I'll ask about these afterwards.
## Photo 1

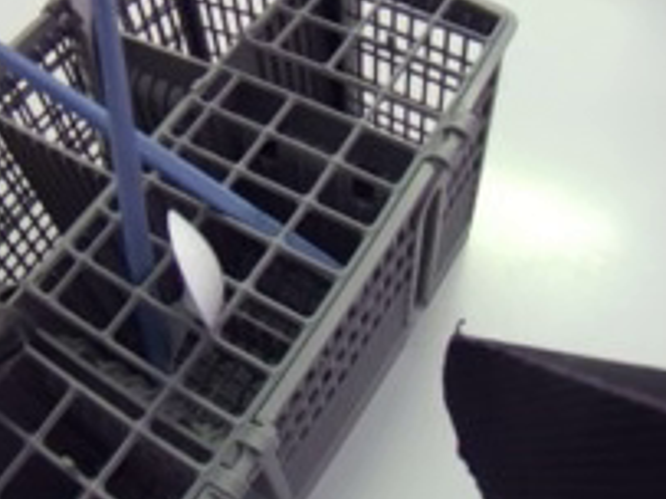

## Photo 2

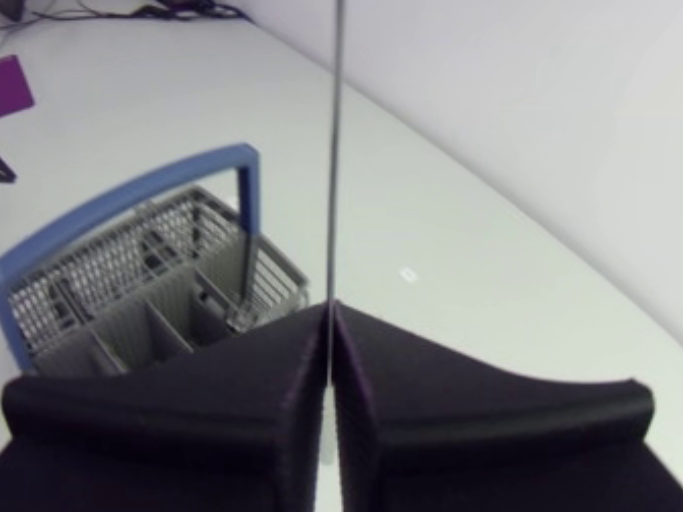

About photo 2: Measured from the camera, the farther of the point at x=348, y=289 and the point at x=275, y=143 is the point at x=275, y=143.
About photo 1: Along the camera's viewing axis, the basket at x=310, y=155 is 19.7 cm out.
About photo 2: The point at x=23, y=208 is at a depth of 48.6 cm.
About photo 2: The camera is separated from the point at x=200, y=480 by 4.1 cm.
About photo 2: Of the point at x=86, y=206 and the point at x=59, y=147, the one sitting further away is the point at x=59, y=147.
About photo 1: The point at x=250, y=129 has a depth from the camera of 20.2 cm.
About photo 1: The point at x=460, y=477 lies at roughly 26.9 cm from the camera.
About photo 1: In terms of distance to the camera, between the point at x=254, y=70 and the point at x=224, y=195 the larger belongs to the point at x=254, y=70.
